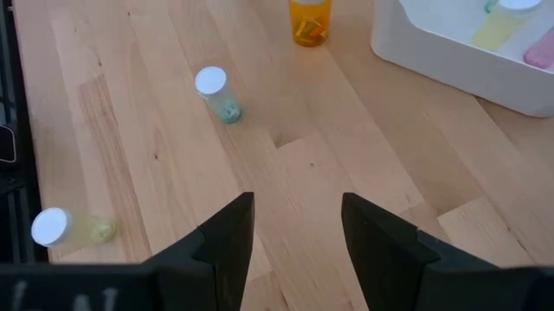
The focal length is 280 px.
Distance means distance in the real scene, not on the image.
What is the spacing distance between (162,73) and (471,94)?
1.040 feet

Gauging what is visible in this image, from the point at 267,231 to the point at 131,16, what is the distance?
312 millimetres

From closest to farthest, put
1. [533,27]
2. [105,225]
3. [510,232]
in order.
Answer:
[510,232], [105,225], [533,27]

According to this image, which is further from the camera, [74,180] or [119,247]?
[74,180]

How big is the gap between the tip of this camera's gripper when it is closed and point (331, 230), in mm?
142

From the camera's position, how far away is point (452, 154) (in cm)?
24.8

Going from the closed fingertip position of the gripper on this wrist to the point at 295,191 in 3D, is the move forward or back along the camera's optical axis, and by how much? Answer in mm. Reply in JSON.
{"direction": "forward", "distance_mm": 144}

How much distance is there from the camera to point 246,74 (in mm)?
299

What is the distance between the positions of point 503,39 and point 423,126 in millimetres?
96

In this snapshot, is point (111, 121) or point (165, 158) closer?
point (165, 158)

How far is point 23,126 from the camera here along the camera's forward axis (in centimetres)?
30.7

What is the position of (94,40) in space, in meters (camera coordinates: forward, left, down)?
(0.340, 0.221, -0.142)

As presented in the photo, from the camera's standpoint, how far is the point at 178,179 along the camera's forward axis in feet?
0.89

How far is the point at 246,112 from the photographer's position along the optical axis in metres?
0.28

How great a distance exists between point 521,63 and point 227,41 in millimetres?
269

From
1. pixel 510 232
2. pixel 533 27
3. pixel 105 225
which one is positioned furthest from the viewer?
pixel 533 27

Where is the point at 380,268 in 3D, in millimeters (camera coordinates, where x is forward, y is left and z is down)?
(76, -29, 31)

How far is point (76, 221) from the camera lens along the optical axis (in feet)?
0.70

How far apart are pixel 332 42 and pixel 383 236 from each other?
0.27 metres

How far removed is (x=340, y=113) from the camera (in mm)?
272

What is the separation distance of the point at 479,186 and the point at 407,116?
85mm

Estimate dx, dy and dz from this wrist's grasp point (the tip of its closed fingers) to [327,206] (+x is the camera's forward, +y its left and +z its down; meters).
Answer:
(0.136, -0.035, 0.026)

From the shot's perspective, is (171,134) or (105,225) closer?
(105,225)

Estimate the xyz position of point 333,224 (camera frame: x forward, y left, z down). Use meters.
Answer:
(0.240, -0.050, 0.059)

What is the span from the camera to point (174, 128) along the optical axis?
0.29 m

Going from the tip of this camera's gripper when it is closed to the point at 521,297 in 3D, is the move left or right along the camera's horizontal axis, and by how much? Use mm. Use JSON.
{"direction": "right", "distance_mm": 23}

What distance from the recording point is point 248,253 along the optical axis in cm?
9.0
